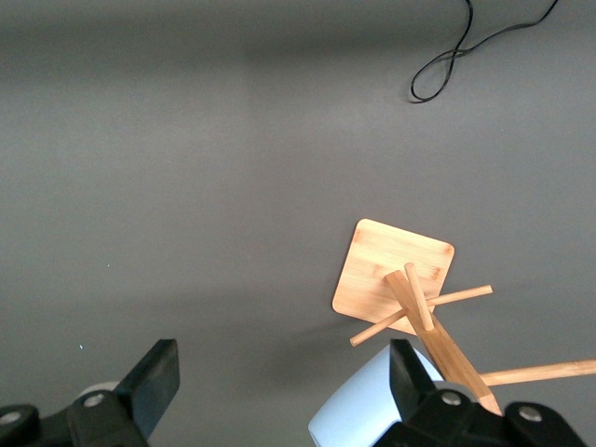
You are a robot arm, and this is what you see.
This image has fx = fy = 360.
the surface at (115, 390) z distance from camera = 11 cm
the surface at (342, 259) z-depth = 59 cm
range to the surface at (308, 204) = 59 cm
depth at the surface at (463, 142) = 56 cm
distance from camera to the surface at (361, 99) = 56 cm
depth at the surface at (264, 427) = 64 cm
